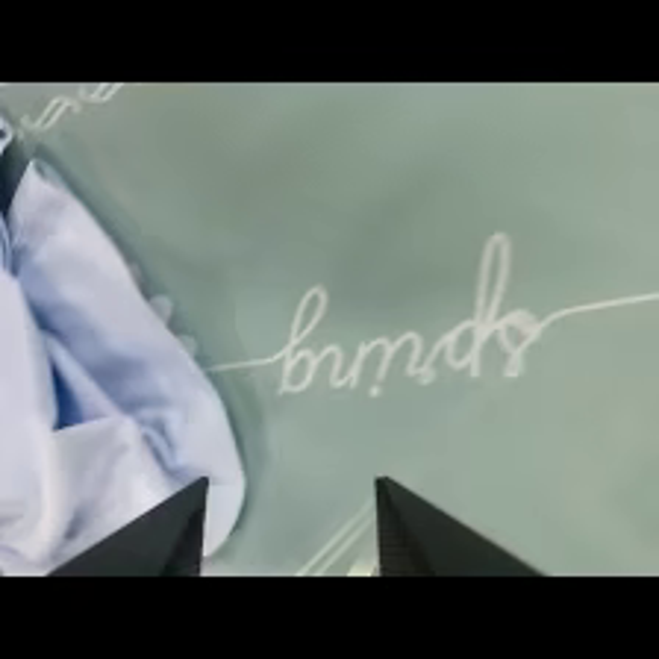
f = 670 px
point x=478, y=436 camera depth:
23 cm.
point x=77, y=295 distance from viewpoint:
30 cm.
lens-to-point x=478, y=522 distance:
24 cm.
point x=289, y=280 depth from viewpoint:
25 cm.
point x=495, y=125 depth:
20 cm.
point x=366, y=228 z distance from camera:
23 cm.
Euclidean distance point x=366, y=228 to point x=351, y=119:
4 cm.
